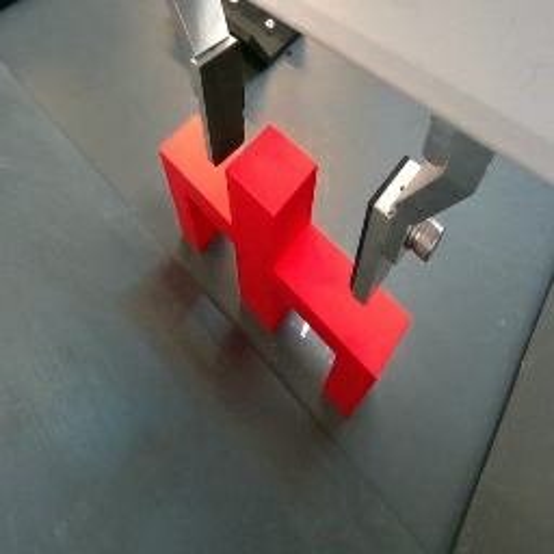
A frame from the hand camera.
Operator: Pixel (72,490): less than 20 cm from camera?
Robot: Yes
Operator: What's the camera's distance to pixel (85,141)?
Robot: 29.8 cm or so.
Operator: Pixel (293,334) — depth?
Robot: Looks like 23.2 cm.
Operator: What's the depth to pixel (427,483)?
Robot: It's roughly 19.7 cm from the lens.
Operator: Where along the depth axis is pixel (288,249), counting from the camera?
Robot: 17.6 cm or so.
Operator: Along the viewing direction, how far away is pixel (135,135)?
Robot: Maybe 30.1 cm.
